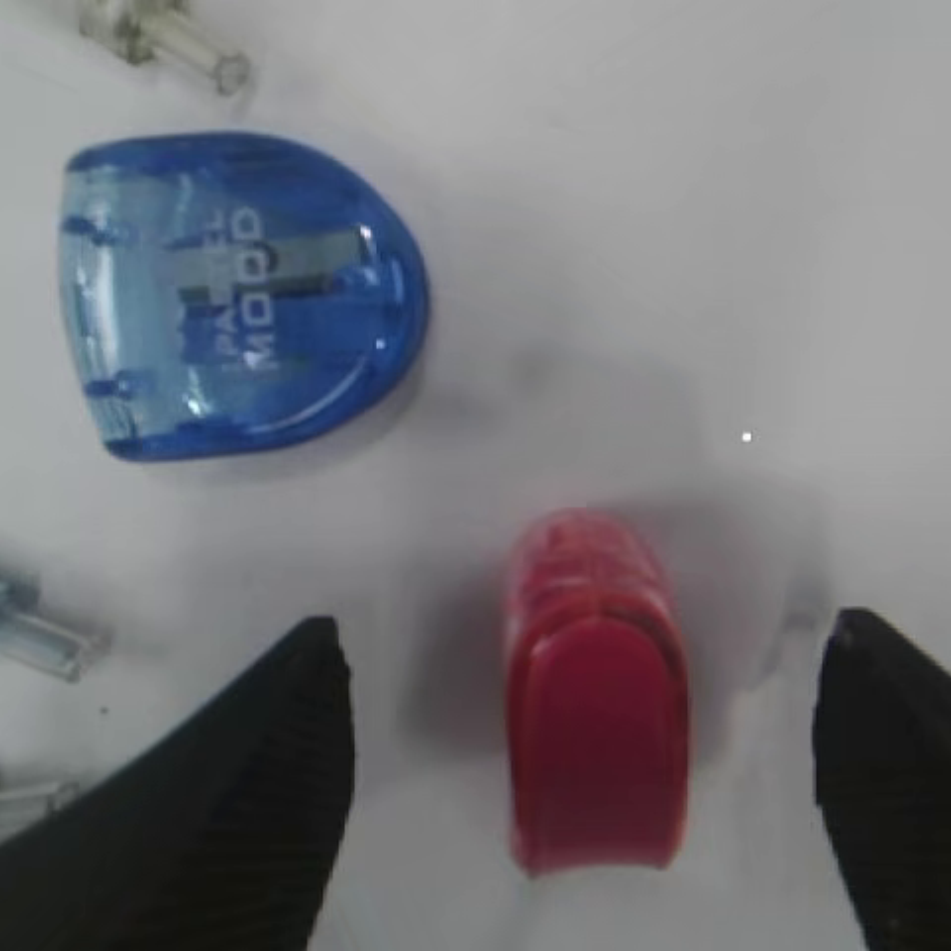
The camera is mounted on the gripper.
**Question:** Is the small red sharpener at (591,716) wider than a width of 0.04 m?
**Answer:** no

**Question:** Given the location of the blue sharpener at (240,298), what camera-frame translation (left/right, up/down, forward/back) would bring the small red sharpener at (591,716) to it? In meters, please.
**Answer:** left: 0.040 m, up: 0.044 m, forward: 0.011 m

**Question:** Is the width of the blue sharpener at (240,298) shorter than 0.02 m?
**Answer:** no

